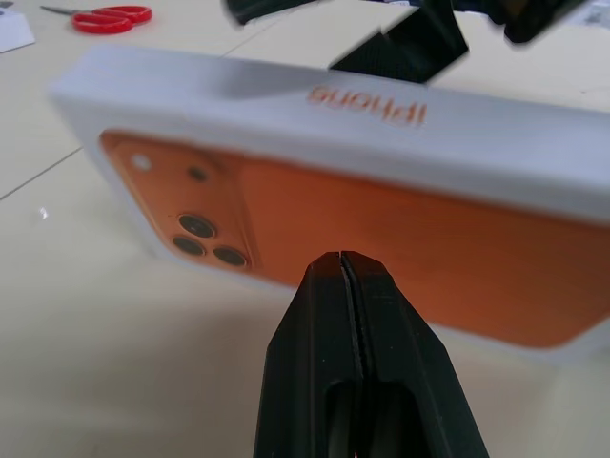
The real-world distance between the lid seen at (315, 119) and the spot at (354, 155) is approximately 0.013 m.
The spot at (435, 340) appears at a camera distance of 0.065 m.
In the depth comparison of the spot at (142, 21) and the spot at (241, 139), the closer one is the spot at (241, 139).
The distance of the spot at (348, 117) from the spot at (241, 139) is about 0.028 m.
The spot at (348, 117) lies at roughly 0.093 m from the camera.
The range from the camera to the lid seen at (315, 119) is 0.093 m.
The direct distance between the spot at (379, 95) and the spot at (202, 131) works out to 0.048 m.
